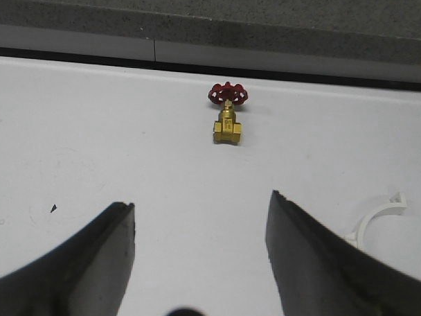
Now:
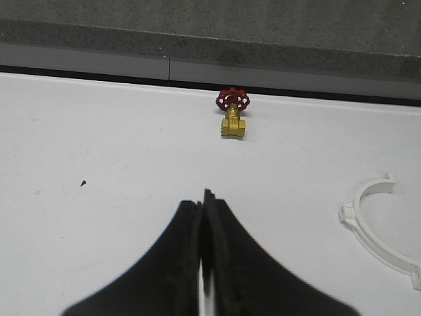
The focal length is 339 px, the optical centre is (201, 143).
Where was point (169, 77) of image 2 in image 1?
[154, 58]
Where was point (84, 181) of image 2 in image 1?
[55, 206]
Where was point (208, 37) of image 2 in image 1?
[200, 17]
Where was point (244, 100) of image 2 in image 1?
[242, 95]
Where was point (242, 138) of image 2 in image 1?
[236, 144]
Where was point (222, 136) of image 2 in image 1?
[214, 141]
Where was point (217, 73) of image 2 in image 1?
[211, 55]
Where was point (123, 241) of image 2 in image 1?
hidden
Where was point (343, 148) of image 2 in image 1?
[352, 155]
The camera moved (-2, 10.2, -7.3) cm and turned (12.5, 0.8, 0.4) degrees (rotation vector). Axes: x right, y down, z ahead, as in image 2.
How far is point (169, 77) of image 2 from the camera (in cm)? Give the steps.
In image 1: (154, 58)
Lens distortion: small
With the camera's turn undone = (154, 58) rotated by (-12.5, -0.8, -0.4) degrees = (150, 134)
Parallax in y = 134 - 77 = 57 px
Pixels from centre = 134 - 143 = -9 px
Depth = (focal length · move down - pixels from centre · move ahead) / parallax = (339 · 10.2 - (-9) · (-7.3)) / 57 = (3457.8 - 65.7) / 57 = 3392.1 / 57 = 59.5 cm
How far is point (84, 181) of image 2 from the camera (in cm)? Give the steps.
In image 1: (55, 206)
Lens distortion: small
With the camera's turn undone = (55, 206) rotated by (-12.5, -0.8, -0.4) degrees = (40, 289)
Parallax in y = 289 - 181 = 108 px
Pixels from centre = 289 - 143 = 146 px
Depth = (focal length · move down - pixels from centre · move ahead) / parallax = (339 · 10.2 - 146 · (-7.3)) / 108 = (3457.8 - (-1065.8)) / 108 = 4523.6 / 108 = 41.9 cm
